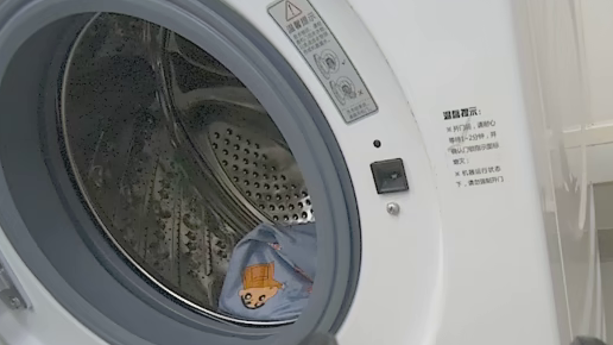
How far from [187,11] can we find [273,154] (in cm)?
39.5

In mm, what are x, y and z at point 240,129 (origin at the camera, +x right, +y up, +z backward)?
(-76, 50, -772)

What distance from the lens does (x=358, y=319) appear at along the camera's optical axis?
41.2cm

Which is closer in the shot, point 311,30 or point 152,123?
point 311,30

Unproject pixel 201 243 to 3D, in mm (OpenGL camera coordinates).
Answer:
(-126, -90, -766)

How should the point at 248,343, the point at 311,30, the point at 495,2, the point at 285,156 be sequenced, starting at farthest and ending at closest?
the point at 285,156
the point at 248,343
the point at 311,30
the point at 495,2

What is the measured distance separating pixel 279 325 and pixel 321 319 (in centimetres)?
13.5

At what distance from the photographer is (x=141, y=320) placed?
54.7 cm

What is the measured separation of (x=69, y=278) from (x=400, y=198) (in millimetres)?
316

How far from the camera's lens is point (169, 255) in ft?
2.376

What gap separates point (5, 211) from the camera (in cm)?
52.3

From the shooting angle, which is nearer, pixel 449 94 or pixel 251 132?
pixel 449 94

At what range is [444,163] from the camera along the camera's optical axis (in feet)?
1.066

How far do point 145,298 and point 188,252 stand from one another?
0.171 m

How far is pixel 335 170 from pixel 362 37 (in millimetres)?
84

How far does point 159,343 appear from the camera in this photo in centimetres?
52.8

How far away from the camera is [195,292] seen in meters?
0.618

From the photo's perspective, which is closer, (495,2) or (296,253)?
(495,2)

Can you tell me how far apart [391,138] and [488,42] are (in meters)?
0.085

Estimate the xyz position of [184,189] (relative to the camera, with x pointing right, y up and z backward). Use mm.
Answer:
(-148, -25, -793)

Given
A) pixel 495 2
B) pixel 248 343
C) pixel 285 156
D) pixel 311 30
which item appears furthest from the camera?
pixel 285 156

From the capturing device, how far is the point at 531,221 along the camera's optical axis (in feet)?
1.028

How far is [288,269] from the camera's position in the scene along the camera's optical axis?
1.898ft
